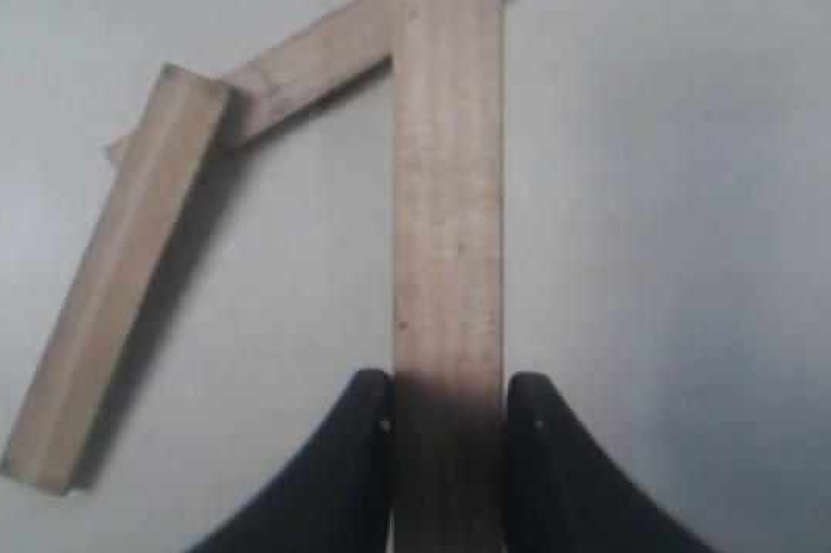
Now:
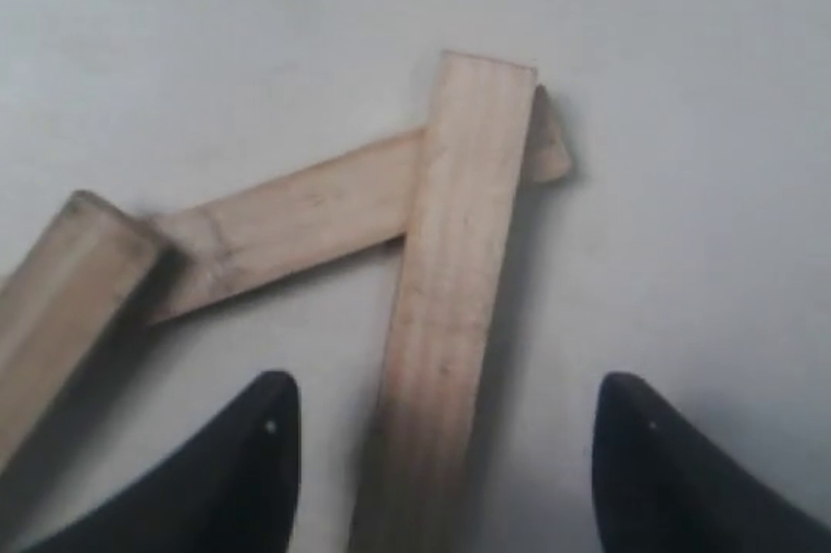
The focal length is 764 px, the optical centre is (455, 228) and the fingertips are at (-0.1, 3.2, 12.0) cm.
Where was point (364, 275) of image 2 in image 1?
[382, 86]
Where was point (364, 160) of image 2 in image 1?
[358, 3]
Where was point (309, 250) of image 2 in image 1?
[333, 78]
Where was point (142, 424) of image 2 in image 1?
[237, 234]
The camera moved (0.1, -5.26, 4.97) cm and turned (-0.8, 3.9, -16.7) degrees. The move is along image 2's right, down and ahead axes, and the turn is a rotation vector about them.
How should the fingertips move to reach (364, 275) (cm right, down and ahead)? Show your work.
Same point in image 1: (382, 86)
Lens distortion: small
Corrected for the turn = (382, 86) rotated by (0.8, -3.9, 16.7) degrees = (376, 51)
Shift in y = 51 - 275 = -224 px
Pixels from centre = 51 - 228 = -177 px
Depth = (focal length · move down - pixels from centre · move ahead) / shift = (764 · (-5.26) - (-177) · 4.97) / (-224) = (-4018.64 - (-879.69)) / (-224) = -3138.95 / (-224) = 14.0 cm
Right of the camera = (x - centre x) · depth / focal length = (364 - 455) · 14.0 / 764 = -1.7 cm
Down from the camera = (y - centre y) · depth / focal length = (275 - 228) · 14.0 / 764 = 0.9 cm
From the fingertips = (right, down, depth) - fingertips = (-1.7, 0.9, 14.0) - (-0.1, 3.2, 12.0) = (-1.6, -2.3, 2.0) cm
Would closing now pinch that exact spot? no
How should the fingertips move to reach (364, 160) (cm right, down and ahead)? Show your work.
Same point in image 1: (358, 3)
Lens distortion: small
Corrected for the turn = (358, 3) rotated by (0.8, -3.9, 16.7) degrees = (376, -37)
Shift in y = -37 - 160 = -197 px
Pixels from centre = -37 - 228 = -265 px
Depth = (focal length · move down - pixels from centre · move ahead) / shift = (764 · (-5.26) - (-265) · 4.97) / (-197) = (-4018.64 - (-1317.05)) / (-197) = -2701.59 / (-197) = 13.7 cm
Right of the camera = (x - centre x) · depth / focal length = (364 - 455) · 13.7 / 764 = -1.6 cm
Down from the camera = (y - centre y) · depth / focal length = (160 - 228) · 13.7 / 764 = -1.2 cm
From the fingertips = (right, down, depth) - fingertips = (-1.6, -1.2, 13.7) - (-0.1, 3.2, 12.0) = (-1.5, -4.4, 1.7) cm
Would closing now pinch that exact spot? no
